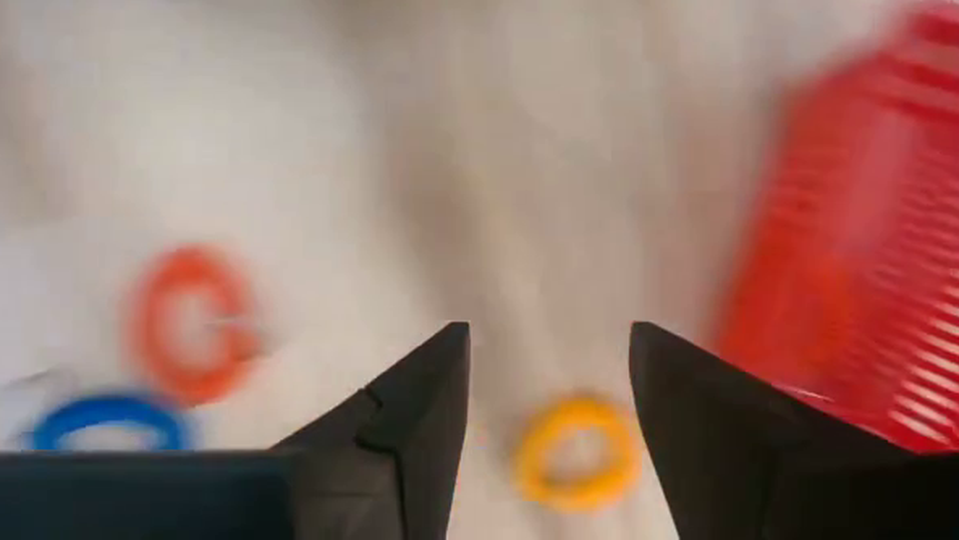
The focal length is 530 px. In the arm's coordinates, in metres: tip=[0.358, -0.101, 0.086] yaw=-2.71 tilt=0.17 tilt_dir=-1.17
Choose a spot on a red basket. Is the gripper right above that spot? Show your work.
Red basket: pixel (893, 274)
Where the gripper would land: (535, 253)
Error right in the image ≈ 0.146 m
Error up in the image ≈ -0.010 m
Image right, in the arm's axes = (cos(yaw), sin(yaw)) = (cos(-2.71), sin(-2.71)) = (-0.908, -0.418)
Image up, in the arm's axes = (-sin(yaw), cos(yaw)) = (0.418, -0.908)
Move = error right × image right + error up × image up = 0.146 × (-0.908, -0.418) + (-0.010) × (0.418, -0.908) = (-0.137, -0.052) m
Goal = tip + move = (0.358, -0.101) + (-0.137, -0.052) = (0.221, -0.153) m
Distance to move = √((-0.137)² + (-0.052)²) = 0.147 m
Lined up (within 0.02 m)? 0.147 ≥ 0.02, so no
